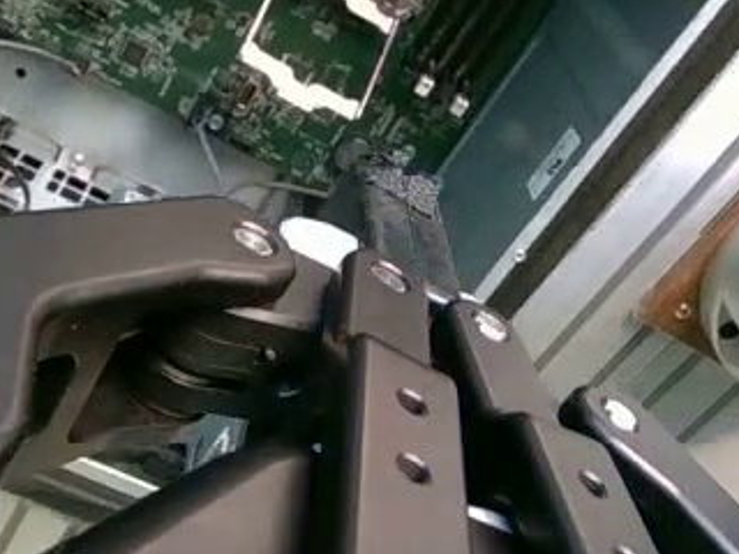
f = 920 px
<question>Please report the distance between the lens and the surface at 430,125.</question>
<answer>479 mm.</answer>
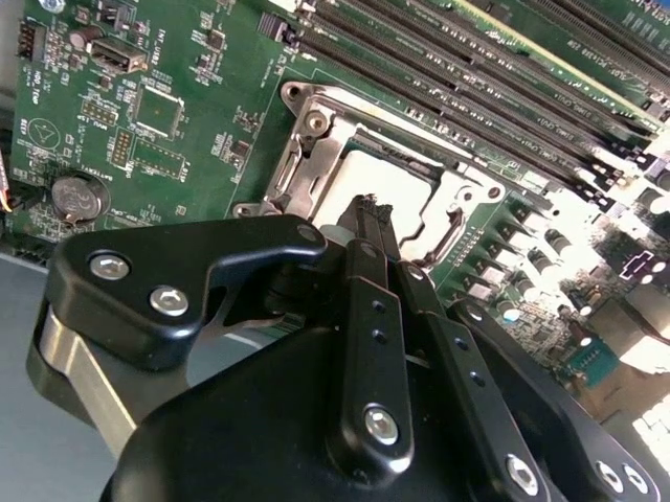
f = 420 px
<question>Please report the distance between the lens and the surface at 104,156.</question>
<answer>171 mm.</answer>
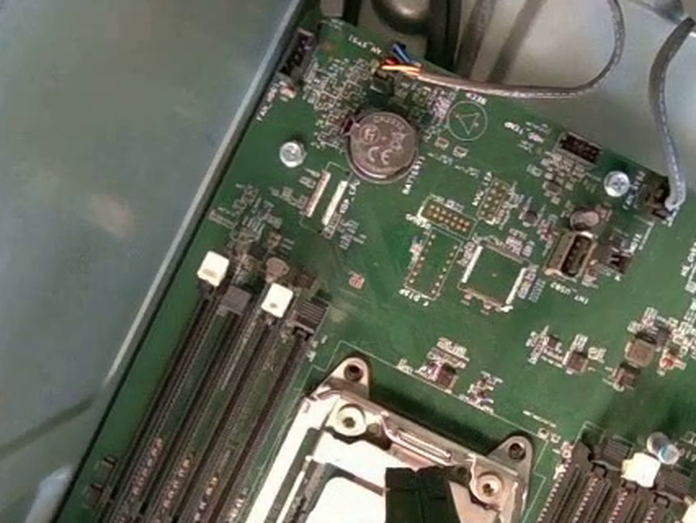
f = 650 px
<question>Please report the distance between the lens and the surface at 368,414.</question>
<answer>198 mm.</answer>
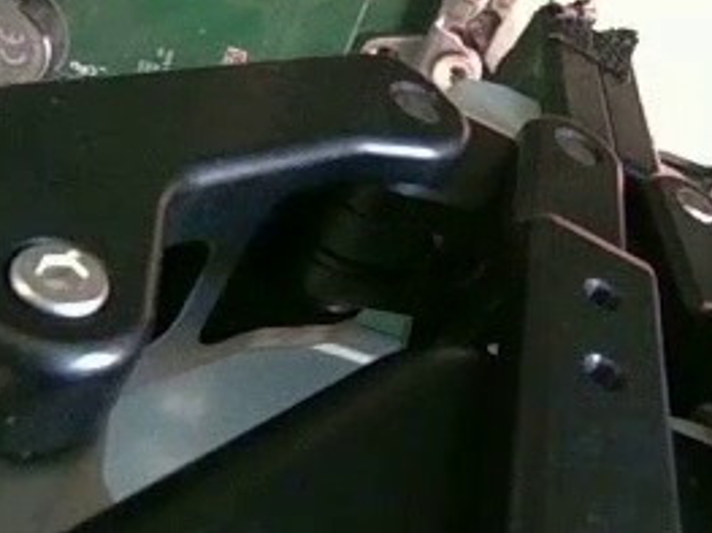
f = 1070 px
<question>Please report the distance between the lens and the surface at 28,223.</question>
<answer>79 mm.</answer>
